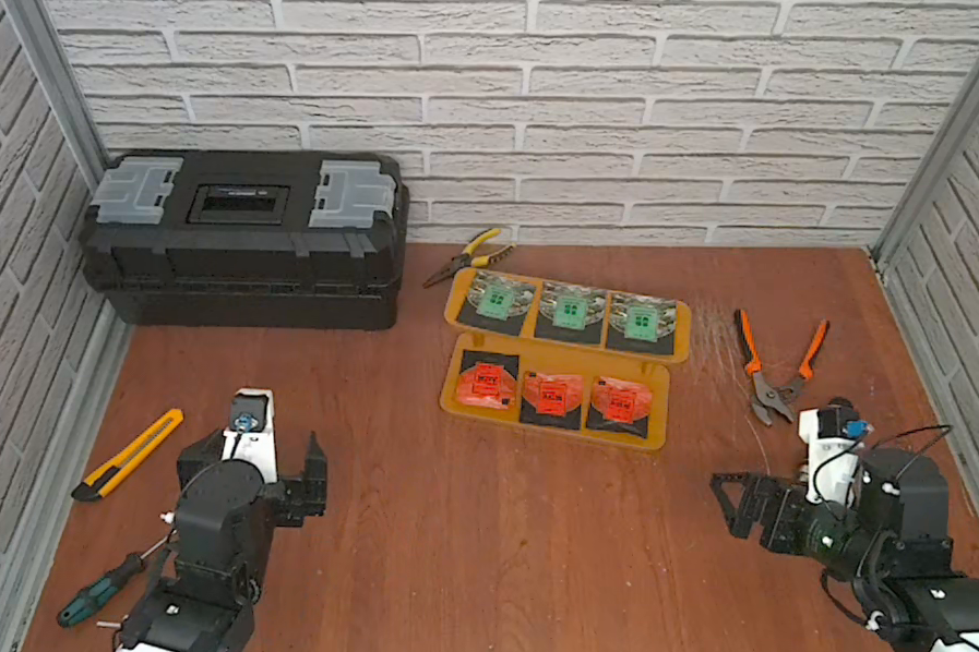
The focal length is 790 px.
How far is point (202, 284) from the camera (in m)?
1.030
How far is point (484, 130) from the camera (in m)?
1.110
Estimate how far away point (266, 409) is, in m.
0.721
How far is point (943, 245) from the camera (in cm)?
114.3
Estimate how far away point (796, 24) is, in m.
0.985
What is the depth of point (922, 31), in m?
0.989
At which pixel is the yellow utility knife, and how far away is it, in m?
(150, 443), 0.998 m
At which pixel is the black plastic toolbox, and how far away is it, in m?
(270, 239), 1.009 m
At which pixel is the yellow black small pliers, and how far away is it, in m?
(476, 253), 1.220 m
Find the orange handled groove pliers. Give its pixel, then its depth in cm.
(768, 401), 104.4 cm
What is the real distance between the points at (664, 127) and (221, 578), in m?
0.826
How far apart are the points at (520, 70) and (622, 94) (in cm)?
14.5
